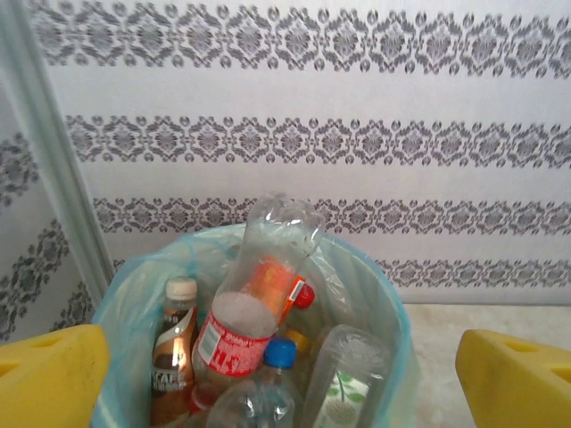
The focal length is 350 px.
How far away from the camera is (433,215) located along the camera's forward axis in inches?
23.52

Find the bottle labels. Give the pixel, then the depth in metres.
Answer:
(227, 343), 0.296 metres

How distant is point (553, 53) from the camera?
452mm

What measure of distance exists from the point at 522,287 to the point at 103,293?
2.680 ft

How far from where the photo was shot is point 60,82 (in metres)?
0.45

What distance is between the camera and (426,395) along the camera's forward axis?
55.3 centimetres

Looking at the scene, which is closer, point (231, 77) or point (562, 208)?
point (231, 77)

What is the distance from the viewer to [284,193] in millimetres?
563

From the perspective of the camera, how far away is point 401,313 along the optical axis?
304mm

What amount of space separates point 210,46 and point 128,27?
97mm

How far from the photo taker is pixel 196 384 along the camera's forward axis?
335 millimetres

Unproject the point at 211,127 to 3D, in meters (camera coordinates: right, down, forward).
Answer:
(-0.097, -0.127, 0.494)

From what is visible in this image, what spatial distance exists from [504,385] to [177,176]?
0.52 m

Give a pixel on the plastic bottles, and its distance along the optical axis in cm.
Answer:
(259,303), 32.0 cm

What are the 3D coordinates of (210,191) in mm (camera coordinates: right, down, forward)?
(-110, -41, 555)

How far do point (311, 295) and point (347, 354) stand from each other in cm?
14.1

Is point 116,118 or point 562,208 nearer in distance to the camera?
point 116,118

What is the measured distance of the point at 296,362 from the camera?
35.4cm

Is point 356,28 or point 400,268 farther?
point 400,268
